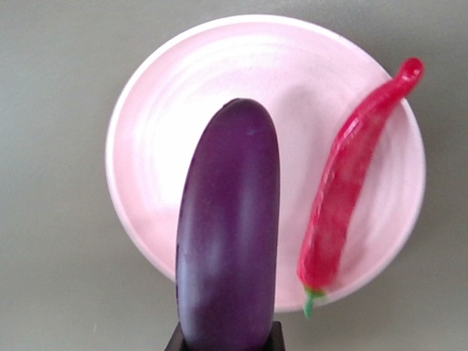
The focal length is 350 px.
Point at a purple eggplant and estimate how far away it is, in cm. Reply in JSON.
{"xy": [228, 213], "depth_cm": 11.6}
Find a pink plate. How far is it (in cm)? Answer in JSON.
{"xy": [305, 72], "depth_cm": 20.3}
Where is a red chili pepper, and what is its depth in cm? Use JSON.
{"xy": [355, 140], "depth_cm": 20.1}
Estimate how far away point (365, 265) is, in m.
0.24
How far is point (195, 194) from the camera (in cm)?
11.9
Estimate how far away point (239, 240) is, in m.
0.12
